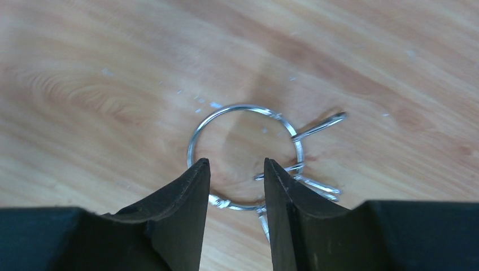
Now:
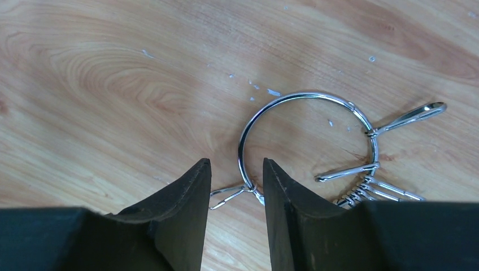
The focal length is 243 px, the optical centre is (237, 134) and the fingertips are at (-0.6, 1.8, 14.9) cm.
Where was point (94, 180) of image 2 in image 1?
[57, 187]
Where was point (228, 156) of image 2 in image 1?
[180, 160]
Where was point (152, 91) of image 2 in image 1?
[112, 104]
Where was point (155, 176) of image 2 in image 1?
[115, 181]
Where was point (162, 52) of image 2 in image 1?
[121, 71]
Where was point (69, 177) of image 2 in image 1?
[32, 185]
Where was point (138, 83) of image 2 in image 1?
[100, 98]
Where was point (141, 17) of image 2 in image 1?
[101, 42]
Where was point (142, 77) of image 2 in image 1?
[103, 92]
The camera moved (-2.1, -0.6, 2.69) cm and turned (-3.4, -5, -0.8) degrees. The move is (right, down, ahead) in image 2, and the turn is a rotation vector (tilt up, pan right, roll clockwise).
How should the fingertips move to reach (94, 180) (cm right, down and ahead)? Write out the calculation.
In image 1: (57, 187)
Lens distortion: small
With the camera's turn undone = (57, 187) rotated by (3.4, 5, 0.8) degrees = (89, 167)
Disparity in y = 167 − 180 = -13 px
Pixels from centre = 167 − 134 = 33 px
Depth = (focal length × move down − pixels from centre × move ahead) / disparity = (243 × (-0.6) − 33 × 2.69) / (-13) = (-145.8 − 88.77) / (-13) = -234.57 / (-13) = 18.0 cm
Right of the camera = (x − centre x) × depth / focal length = (94 − 237) × 18.0 / 243 = -10.6 cm
Down from the camera = (y − centre y) × depth / focal length = (180 − 134) × 18.0 / 243 = 3.4 cm
Offset = (right, down, depth) − fingertips = (-10.6, 3.4, 18.0) − (-0.6, 1.8, 14.9) = (-10.0, 1.6, 3.1) cm
Between the fingers? no
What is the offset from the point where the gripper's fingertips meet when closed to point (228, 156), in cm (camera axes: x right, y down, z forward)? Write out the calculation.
In image 1: (180, 160)
Lens distortion: small
With the camera's turn undone = (180, 160) rotated by (3.4, 5, 0.8) degrees = (202, 145)
Disparity in x = 202 − 228 = -26 px
Pixels from centre = 202 − 237 = -35 px
Depth = (focal length × move right − pixels from centre × move ahead) / disparity = (243 × (-2.1) − (-35) × 2.69) / (-26) = (-510.3 − (-94.15)) / (-26) = -416.15 / (-26) = 16.0 cm
Right of the camera = (x − centre x) × depth / focal length = (228 − 237) × 16.0 / 243 = -0.6 cm
Down from the camera = (y − centre y) × depth / focal length = (156 − 134) × 16.0 / 243 = 1.4 cm
Offset = (right, down, depth) − fingertips = (-0.6, 1.4, 16.0) − (-0.6, 1.8, 14.9) = (0.0, -0.4, 1.1) cm
Between the fingers? maybe
